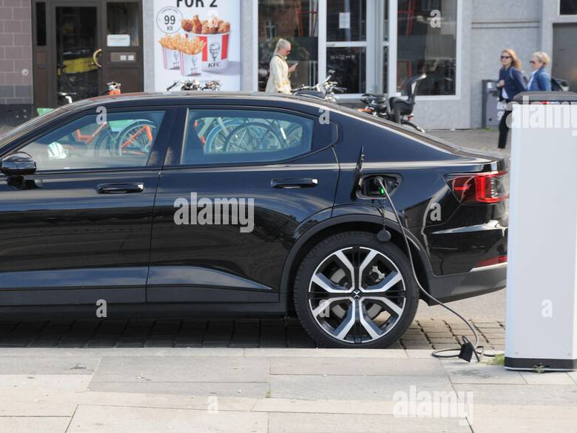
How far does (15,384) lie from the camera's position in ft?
20.2

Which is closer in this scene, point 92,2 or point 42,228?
point 42,228

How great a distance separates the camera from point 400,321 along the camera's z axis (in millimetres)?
7237

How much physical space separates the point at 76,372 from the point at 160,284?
90 centimetres

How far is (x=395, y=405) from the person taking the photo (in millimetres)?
5889

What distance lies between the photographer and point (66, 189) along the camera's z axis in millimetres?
7136

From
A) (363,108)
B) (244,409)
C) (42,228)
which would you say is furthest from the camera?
(363,108)

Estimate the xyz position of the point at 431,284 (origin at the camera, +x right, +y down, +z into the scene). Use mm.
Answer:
(865, 409, 7279)

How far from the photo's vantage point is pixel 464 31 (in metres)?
23.7

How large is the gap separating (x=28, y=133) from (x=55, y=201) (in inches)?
18.7

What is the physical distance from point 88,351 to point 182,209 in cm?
101

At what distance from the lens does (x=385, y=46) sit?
23776mm

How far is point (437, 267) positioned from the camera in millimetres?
7299

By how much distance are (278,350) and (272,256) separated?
564 mm

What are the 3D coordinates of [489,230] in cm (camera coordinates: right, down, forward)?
(123, 9, 742)

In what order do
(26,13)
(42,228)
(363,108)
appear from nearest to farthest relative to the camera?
(42,228) → (363,108) → (26,13)

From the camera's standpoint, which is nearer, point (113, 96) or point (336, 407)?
point (336, 407)

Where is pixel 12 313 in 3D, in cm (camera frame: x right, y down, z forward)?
(-166, 58, 709)

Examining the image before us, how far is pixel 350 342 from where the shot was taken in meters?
7.22

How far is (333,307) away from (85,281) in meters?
1.50

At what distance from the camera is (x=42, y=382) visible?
6204 millimetres

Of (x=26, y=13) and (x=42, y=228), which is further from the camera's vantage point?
(x=26, y=13)

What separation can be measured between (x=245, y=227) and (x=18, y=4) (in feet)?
54.4
